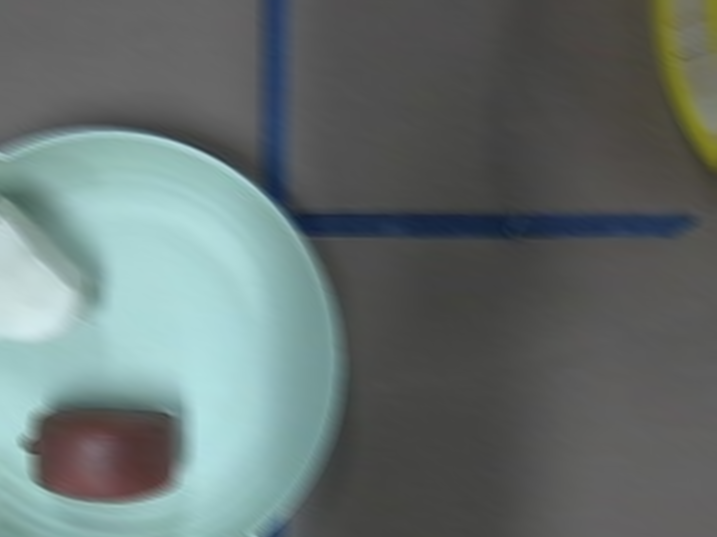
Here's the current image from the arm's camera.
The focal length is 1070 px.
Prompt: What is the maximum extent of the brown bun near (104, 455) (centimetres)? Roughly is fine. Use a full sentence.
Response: The longest visible dimension of the brown bun near (104, 455) is 6 cm.

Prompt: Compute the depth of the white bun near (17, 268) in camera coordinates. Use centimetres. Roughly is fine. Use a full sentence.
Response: As far as I can tell, the white bun near (17, 268) is 45 cm from the camera.

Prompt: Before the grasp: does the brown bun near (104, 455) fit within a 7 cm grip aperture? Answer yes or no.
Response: yes

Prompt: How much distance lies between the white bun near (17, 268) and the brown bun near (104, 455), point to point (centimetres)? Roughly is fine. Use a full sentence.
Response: The direct distance between the white bun near (17, 268) and the brown bun near (104, 455) works out to 9 cm.

